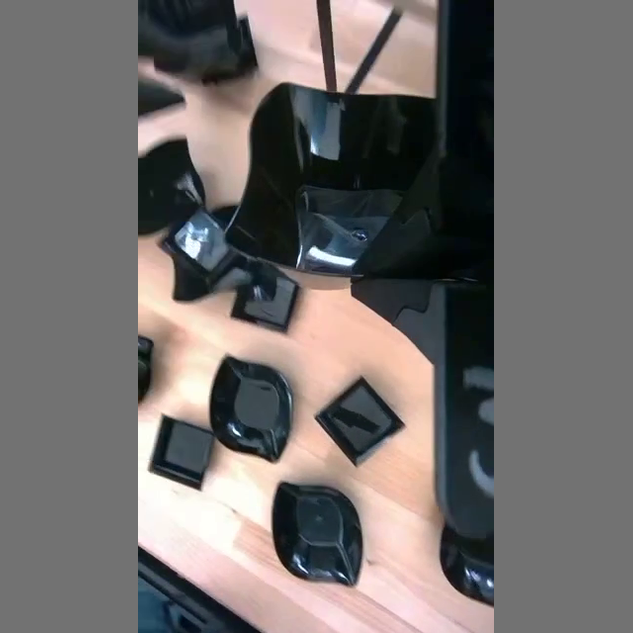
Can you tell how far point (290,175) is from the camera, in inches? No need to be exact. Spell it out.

Five inches.

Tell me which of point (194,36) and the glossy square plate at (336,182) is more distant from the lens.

Point (194,36).

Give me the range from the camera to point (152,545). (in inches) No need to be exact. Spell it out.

Fourteen inches.

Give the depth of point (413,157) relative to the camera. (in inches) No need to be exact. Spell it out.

Five inches.

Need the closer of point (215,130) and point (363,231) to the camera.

Point (363,231).

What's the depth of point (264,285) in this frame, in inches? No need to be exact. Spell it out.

Thirteen inches.

